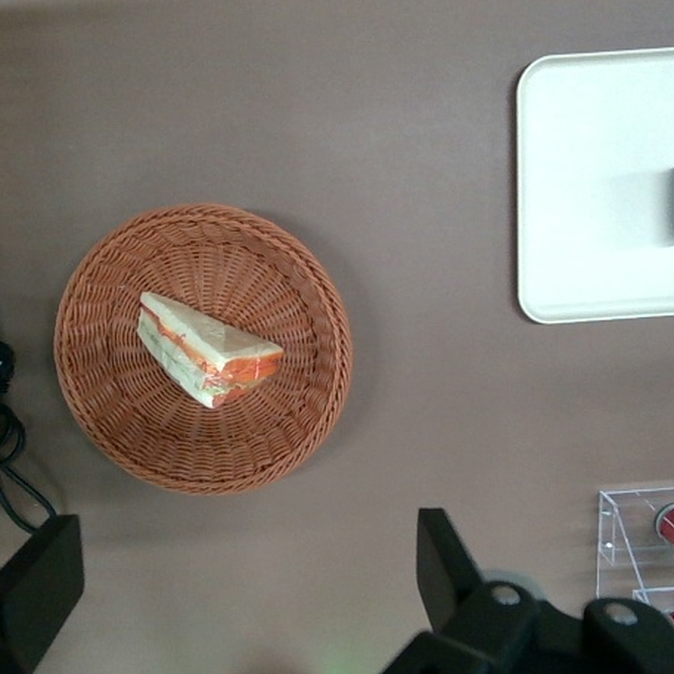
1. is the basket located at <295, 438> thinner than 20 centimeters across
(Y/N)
N
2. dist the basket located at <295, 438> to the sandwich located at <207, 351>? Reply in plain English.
Best guess: 15.4 centimeters.
